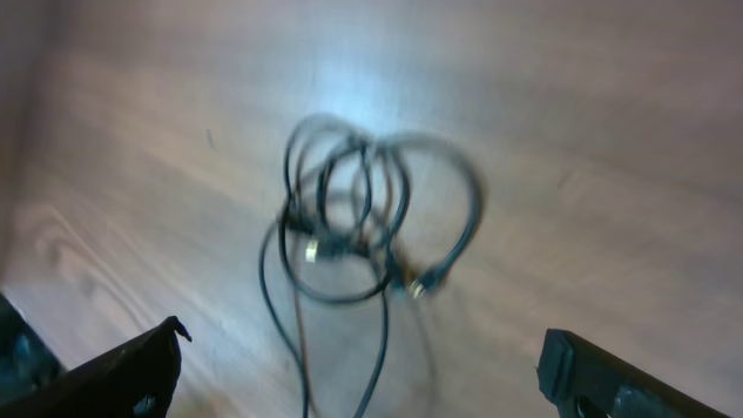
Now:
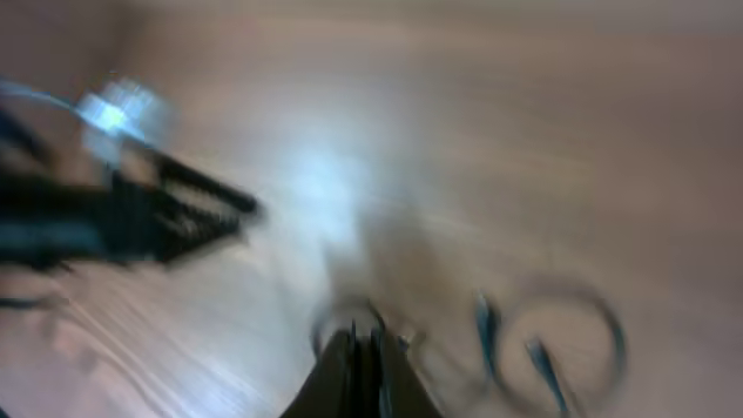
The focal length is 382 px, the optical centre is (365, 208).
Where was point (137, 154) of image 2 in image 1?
out of view
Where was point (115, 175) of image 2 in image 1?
moved
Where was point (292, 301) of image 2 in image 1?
[262, 230]
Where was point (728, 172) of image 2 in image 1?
out of view
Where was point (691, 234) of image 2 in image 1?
out of view
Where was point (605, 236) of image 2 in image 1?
[639, 148]
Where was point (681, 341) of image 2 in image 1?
[731, 290]
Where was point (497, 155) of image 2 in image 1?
[498, 41]
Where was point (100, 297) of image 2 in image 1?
[90, 225]
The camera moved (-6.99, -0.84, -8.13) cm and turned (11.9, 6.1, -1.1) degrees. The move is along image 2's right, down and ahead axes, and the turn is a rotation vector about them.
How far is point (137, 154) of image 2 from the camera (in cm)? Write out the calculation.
Match in image 1: out of view, so can't triangulate
Depth ≈ 25.6 cm
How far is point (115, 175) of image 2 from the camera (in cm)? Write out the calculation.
Match in image 1: it moved, so can't triangulate
Depth ≈ 23.4 cm
